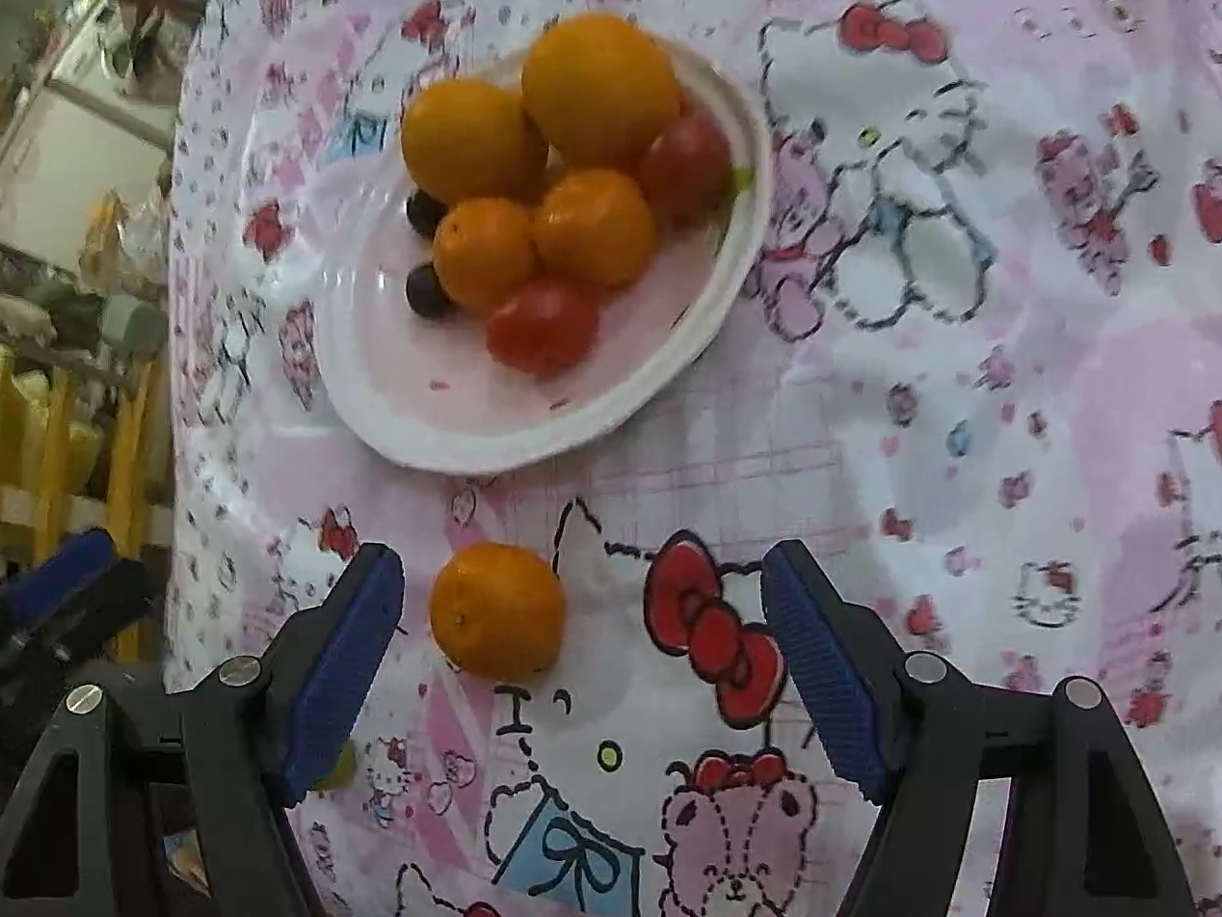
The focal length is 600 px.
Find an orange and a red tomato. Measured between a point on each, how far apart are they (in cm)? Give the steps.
Orange: pixel (495, 606), depth ~ 16.6 cm
Red tomato: pixel (544, 327), depth ~ 19.0 cm
Difference across the image ~ 8.5 cm
Depth difference = 19.0 - 16.6 = 2.4 cm
Distance = sqrt(difference across the image**2 + depth difference**2) = sqrt(8.5**2 + 2.4**2) = 8.8 cm
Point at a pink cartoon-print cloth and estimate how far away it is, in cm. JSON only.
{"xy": [1041, 358], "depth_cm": 12.7}
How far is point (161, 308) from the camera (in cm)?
162.3
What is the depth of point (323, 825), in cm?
18.7
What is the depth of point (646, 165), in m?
0.185
